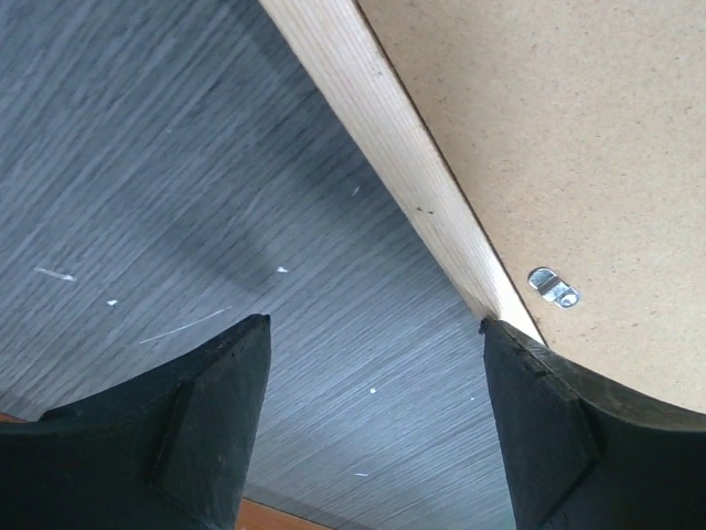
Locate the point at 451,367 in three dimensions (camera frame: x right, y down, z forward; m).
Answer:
(0.040, 0.041, 0.190)

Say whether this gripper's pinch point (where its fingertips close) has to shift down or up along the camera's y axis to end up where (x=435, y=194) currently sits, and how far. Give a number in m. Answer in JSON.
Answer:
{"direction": "up", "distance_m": 0.037}

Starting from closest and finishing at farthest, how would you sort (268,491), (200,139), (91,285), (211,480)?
(211,480) → (200,139) → (91,285) → (268,491)

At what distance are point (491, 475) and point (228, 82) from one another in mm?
233

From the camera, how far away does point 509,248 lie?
0.139 meters

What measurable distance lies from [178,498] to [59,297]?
97 mm

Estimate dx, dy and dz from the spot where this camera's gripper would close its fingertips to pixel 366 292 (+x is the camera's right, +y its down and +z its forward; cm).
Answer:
(-0.2, -1.0, 1.3)

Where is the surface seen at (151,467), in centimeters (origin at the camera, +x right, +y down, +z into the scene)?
(-3.1, 3.1, 7.5)

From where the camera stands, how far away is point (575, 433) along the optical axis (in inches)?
3.01

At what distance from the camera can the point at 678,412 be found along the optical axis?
72 millimetres

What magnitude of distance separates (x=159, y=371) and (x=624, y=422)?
0.086 metres

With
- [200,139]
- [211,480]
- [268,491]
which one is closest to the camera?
[211,480]

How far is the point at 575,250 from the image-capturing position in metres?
0.141

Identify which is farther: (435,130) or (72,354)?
(72,354)

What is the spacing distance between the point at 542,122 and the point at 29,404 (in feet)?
0.666

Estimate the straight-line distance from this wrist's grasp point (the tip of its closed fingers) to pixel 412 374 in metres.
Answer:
0.053

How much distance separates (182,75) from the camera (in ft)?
0.376

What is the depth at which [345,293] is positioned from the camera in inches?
6.34

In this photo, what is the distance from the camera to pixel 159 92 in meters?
0.117

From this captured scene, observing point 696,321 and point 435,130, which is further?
point 696,321

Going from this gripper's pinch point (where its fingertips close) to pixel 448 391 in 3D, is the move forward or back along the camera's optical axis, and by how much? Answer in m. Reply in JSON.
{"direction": "forward", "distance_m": 0.051}

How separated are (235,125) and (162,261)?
51 millimetres

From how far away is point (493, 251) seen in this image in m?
0.138

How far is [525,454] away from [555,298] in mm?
64

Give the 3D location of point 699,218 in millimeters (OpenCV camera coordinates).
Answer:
(104, -14, 135)

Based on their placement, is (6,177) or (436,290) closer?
(6,177)

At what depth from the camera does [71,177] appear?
12.9 centimetres
